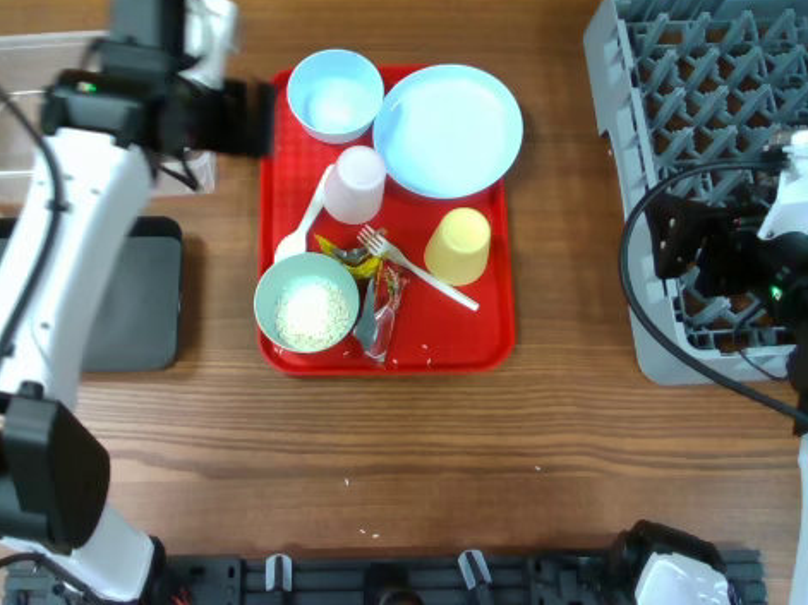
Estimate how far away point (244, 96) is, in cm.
68.6
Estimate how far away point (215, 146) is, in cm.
70.2
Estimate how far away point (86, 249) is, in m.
0.477
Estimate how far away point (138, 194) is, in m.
0.532
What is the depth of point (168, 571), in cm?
72.3
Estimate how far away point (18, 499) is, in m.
0.457
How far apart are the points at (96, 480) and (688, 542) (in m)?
0.516
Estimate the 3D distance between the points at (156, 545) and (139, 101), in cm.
39.7
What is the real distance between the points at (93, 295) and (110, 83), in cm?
14.7
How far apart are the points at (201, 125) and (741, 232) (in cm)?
43.3
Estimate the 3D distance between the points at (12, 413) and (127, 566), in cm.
28.4
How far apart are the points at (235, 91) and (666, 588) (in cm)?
55.2
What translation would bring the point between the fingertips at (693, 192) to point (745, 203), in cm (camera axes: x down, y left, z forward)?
0.8, -4.8, 0.7
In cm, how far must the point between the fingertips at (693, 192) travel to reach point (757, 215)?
9.4
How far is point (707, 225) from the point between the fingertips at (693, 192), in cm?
9.8
